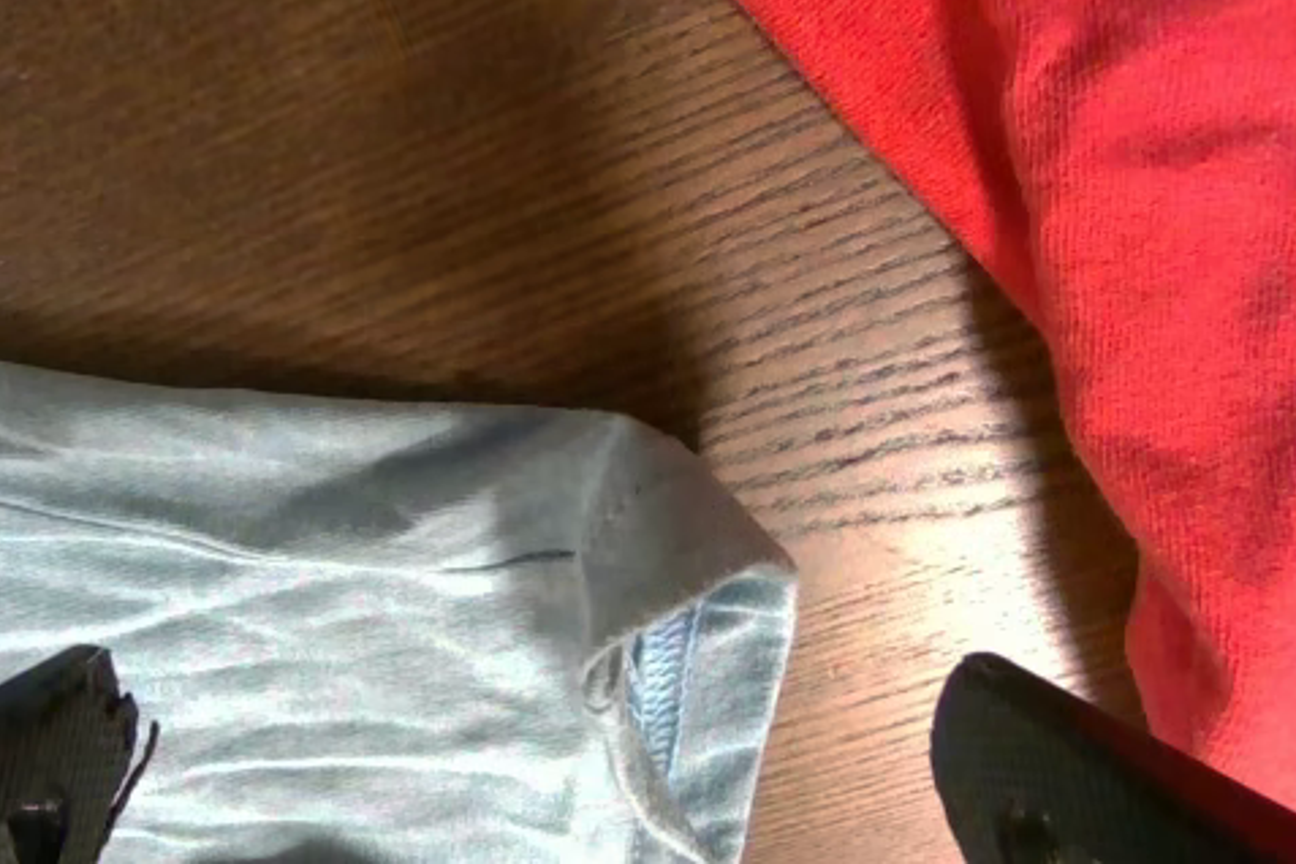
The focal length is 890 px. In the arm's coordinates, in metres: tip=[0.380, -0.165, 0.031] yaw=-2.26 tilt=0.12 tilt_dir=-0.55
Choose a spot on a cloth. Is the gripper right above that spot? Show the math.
Cloth: pixel (433, 604)
Where the gripper would land: (535, 527)
Gap right in the picture ≈ -0.016 m
Gap up in the picture ≈ -0.013 m
Picture right, in the arm's axes = (cos(yaw), sin(yaw)) = (cos(-2.26), sin(-2.26)) = (-0.636, -0.772)
Picture up, in the arm's axes = (-sin(yaw), cos(yaw)) = (0.772, -0.636)
Move = gap right × picture right + gap up × picture up = -0.016 × (-0.636, -0.772) + (-0.013) × (0.772, -0.636) = (0.000, 0.021) m
New position = tip + move = (0.380, -0.165) + (0.000, 0.021) = (0.380, -0.144) m
Length of the move = √(0.000² + 0.021²) = 0.021 m
Lined up (within 0.02 m)? 0.021 ≥ 0.02, so no
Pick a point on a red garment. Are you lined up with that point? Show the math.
Red garment: pixel (1109, 58)
Where the gripper would land: (535, 527)
Gap right in the picture ≈ 0.062 m
Gap up in the picture ≈ 0.066 m
Picture right, in the arm's axes = (cos(yaw), sin(yaw)) = (cos(-2.26), sin(-2.26)) = (-0.636, -0.772)
Picture up, in the arm's axes = (-sin(yaw), cos(yaw)) = (0.772, -0.636)
Move = gap right × picture right + gap up × picture up = 0.062 × (-0.636, -0.772) + 0.066 × (0.772, -0.636) = (0.012, -0.090) m
New position = tip + move = (0.380, -0.165) + (0.012, -0.090) = (0.392, -0.255) m
Length of the move = √(0.012² + (-0.090)²) = 0.091 m
Lined up (within 0.02 m)? 0.091 ≥ 0.02, so no
